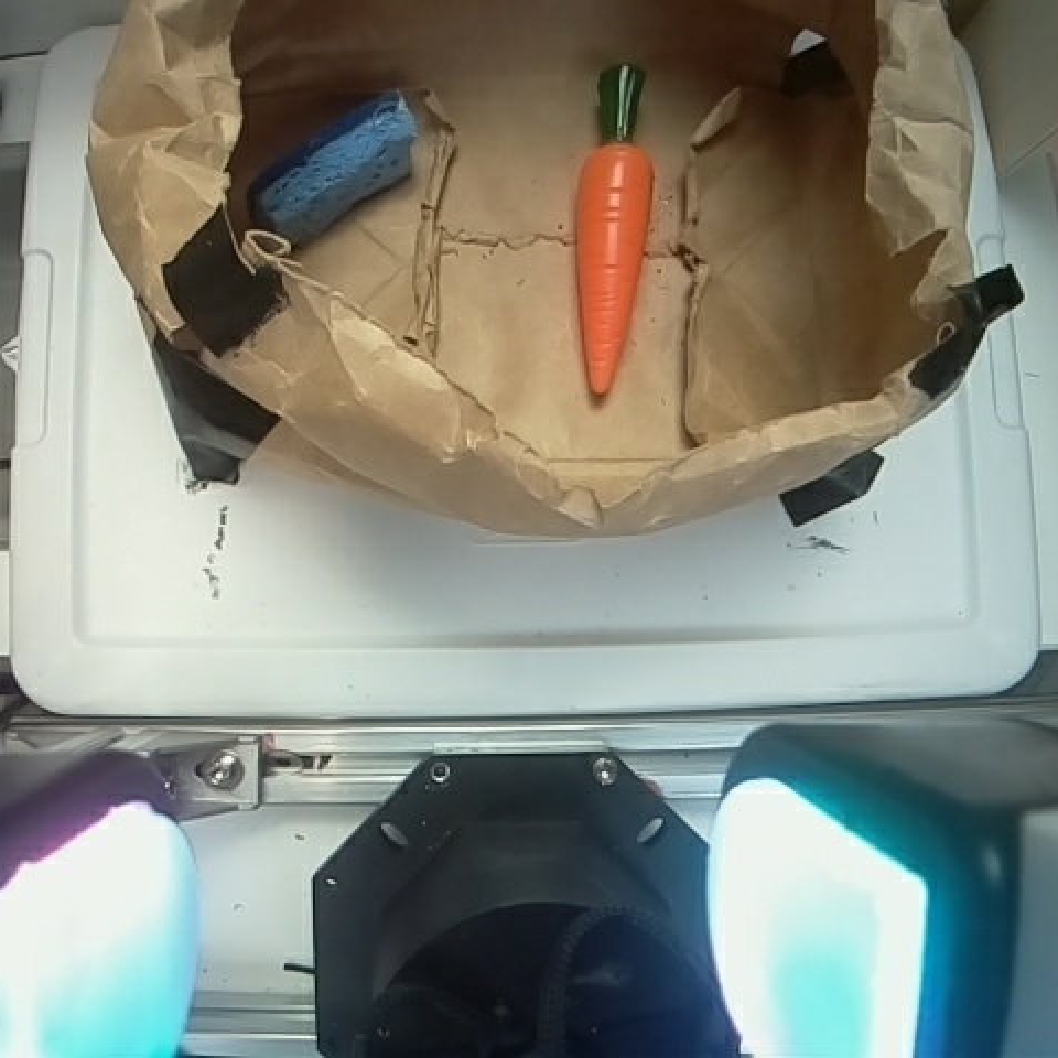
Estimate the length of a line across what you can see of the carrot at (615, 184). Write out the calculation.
True size: about 12.9 cm
Endpoints: (593, 395), (629, 64)
Apparent size = sqrt((629 - 593)^2 + (395 - 64)^2) = 333 px
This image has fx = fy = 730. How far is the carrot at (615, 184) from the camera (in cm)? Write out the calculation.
Depth = focal length * true size / apparent size = 730 * 12.9 / 333 = 28.3 cm
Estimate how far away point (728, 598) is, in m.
0.279
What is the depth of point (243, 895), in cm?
27.9
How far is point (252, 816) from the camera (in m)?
0.281
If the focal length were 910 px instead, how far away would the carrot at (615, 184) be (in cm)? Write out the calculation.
Depth = focal length * true size / apparent size = 910 * 12.9 / 333 = 35.3 cm
